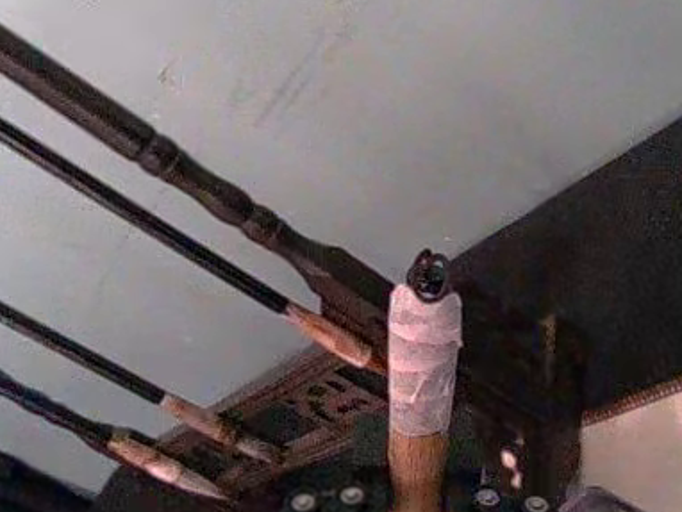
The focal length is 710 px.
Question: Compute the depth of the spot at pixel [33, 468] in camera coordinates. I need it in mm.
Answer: 1039 millimetres

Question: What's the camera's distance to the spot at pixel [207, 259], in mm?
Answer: 245 millimetres

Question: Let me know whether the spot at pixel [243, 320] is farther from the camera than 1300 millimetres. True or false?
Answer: False

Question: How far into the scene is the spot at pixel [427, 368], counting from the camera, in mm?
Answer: 139 millimetres

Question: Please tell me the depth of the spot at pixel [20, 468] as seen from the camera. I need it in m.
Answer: 1.029 metres

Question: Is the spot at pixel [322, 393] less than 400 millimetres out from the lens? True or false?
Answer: True

